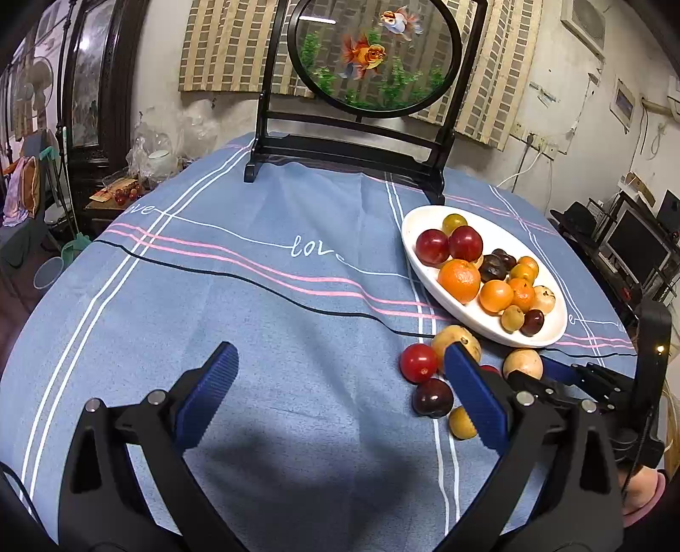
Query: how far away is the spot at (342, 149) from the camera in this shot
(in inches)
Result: Approximately 17.6 in
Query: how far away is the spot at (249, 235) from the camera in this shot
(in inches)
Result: Approximately 11.0 in
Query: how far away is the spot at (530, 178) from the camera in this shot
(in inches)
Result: Approximately 40.1 in
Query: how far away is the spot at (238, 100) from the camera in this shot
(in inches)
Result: Approximately 36.2 in
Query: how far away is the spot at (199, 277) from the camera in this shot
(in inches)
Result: Approximately 8.4 in
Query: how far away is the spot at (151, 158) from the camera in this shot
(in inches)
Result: Approximately 34.4 in
